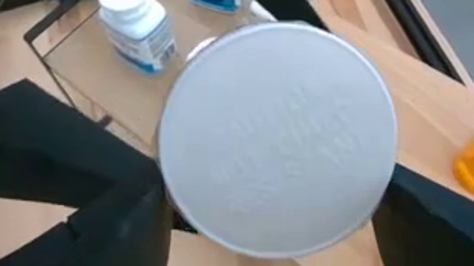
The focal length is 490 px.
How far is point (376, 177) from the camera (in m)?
0.09
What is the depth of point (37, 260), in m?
0.06
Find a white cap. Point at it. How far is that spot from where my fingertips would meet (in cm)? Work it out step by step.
Where the fingertips would meet: at (277, 176), depth ≈ 10.9 cm
White cap: at (280, 142), depth ≈ 9.2 cm
Forward = object depth - fingertip depth = 9.2 - 10.9 = -1.7 cm
Right of the fingertips ≈ -0.1 cm
Down from the fingertips ≈ -0.9 cm
Distance = sqrt(forward^2 + right^2 + down^2) = sqrt((-1.7)^2 + (-0.1)^2 + (-0.9)^2) = 1.9 cm
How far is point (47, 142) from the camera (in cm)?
12.5
